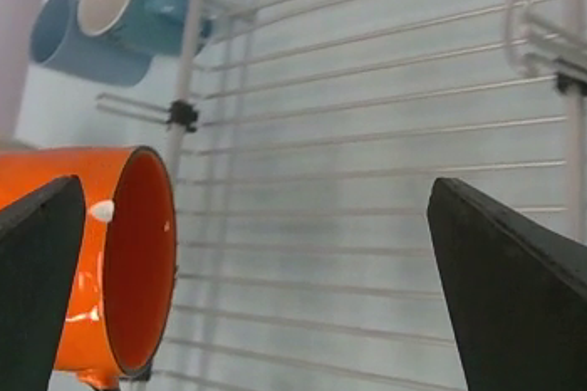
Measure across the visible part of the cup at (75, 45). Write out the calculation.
Real size ≈ 11.2 cm
Edge pixels: (37, 16), (127, 86)
Size in pixels = √((127 - 37)² + (86 - 16)²) = 114 px
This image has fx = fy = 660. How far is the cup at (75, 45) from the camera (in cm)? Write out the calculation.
Depth = focal length · real size / size in pixels = 660 · 11.2 / 114 = 64.8 cm
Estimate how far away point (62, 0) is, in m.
0.636
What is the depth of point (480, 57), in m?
0.423
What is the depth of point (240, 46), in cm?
58.6
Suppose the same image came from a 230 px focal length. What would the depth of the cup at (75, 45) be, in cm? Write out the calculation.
Depth = focal length · real size / size in pixels = 230 · 11.2 / 114 = 22.6 cm
